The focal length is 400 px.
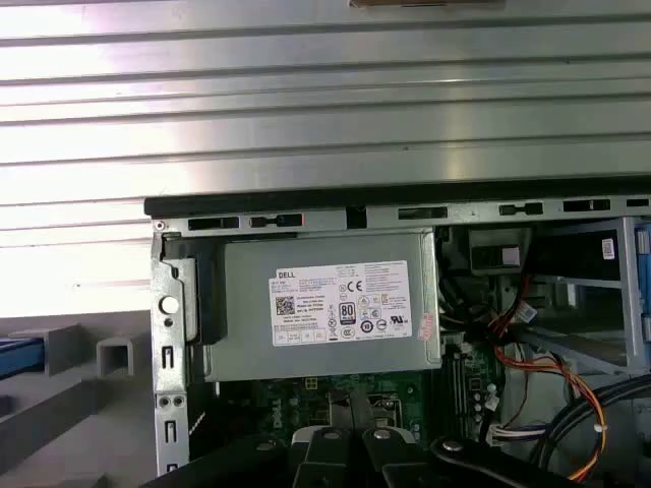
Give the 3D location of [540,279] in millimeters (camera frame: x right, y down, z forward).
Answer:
(170, 24, 316)

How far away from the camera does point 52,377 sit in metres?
0.36

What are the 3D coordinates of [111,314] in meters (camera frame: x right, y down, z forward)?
(-0.199, 0.061, 0.370)

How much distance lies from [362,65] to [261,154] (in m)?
0.13

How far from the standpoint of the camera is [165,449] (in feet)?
0.66

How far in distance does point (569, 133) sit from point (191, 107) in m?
0.37

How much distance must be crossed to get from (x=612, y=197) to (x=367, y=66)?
254 millimetres

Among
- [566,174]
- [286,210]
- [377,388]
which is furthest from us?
[566,174]

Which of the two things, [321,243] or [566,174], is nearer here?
[321,243]

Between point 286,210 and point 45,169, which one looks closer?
point 286,210

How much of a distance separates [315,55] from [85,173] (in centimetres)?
24.7

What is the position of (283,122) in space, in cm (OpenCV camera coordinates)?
(-4.1, -12.1, 38.5)

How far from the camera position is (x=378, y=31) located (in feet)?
1.27

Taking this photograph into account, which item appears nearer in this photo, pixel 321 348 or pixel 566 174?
pixel 321 348

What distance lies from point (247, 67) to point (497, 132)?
9.86 inches

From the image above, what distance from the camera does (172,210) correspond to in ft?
0.69

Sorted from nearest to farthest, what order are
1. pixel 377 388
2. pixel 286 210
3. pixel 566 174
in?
pixel 286 210 → pixel 377 388 → pixel 566 174

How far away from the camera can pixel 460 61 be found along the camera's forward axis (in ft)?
1.28

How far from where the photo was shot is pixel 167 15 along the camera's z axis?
1.257ft

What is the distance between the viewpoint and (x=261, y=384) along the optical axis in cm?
35.6

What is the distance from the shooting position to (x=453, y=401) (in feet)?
1.17

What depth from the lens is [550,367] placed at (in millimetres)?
313

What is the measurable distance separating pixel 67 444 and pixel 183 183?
0.859 feet
